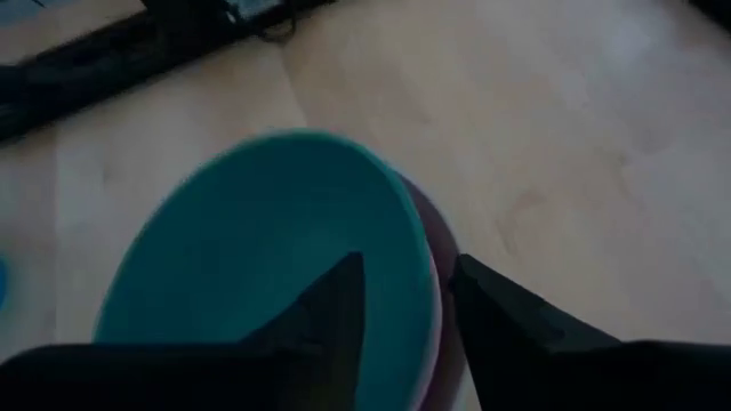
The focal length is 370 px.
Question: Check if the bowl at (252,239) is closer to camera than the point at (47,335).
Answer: yes

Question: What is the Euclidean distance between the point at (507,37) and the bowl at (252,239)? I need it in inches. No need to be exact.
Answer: roughly 10 inches

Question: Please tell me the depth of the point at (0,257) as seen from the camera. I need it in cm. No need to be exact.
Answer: Maybe 31 centimeters.

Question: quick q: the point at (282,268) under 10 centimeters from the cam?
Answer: no

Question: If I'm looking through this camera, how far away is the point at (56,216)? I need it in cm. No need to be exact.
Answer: Roughly 31 centimeters.

